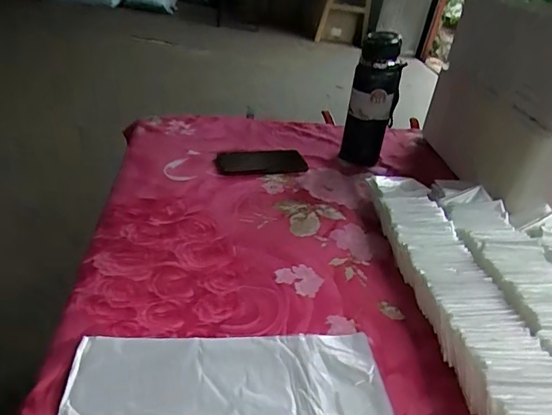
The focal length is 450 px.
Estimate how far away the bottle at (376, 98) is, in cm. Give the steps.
Endpoints: (389, 31), (357, 165)
True size ≈ 25.4 cm
Size in pixels = √((389 − 357)² + (165 − 31)²) = 138 px
Depth = focal length × true size ÷ size in pixels = 450 × 25.4 ÷ 138 = 82.8 cm
